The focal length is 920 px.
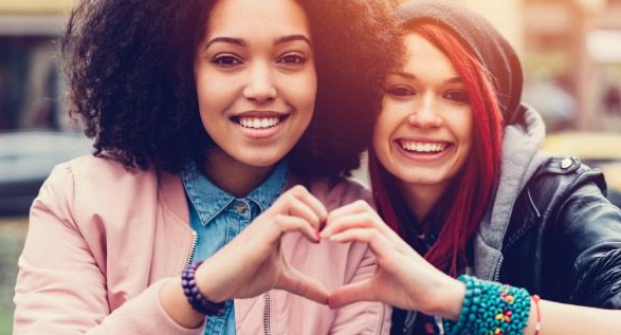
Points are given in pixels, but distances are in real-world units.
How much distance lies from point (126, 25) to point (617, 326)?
146 centimetres

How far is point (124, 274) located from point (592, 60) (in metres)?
25.2

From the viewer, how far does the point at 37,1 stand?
23829 mm

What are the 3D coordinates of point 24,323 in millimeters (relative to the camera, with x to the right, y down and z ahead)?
(-683, 374, 2204)

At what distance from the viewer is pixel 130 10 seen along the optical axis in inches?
98.1

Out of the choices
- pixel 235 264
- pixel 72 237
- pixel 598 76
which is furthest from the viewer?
pixel 598 76

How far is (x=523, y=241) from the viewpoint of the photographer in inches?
98.4

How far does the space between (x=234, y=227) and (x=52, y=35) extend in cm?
2261

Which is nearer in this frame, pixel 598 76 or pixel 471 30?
pixel 471 30

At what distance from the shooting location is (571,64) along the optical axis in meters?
26.1

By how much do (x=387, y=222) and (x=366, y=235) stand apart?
0.79 metres

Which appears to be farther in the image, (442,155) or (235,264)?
(442,155)

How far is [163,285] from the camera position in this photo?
2.01 meters

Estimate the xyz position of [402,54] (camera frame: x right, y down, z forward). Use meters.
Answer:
(0.27, -0.33, 2.69)

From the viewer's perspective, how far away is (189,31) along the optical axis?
2.43 meters

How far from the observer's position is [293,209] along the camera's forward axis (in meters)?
1.94

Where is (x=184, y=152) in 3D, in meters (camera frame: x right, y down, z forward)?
(-0.35, -0.04, 2.54)

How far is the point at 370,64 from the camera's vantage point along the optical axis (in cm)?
266

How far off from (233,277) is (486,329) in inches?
22.3

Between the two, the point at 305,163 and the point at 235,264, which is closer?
the point at 235,264

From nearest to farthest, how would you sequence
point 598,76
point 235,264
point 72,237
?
point 235,264, point 72,237, point 598,76

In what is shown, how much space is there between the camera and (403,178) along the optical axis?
8.82 ft

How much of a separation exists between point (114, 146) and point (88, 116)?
16cm
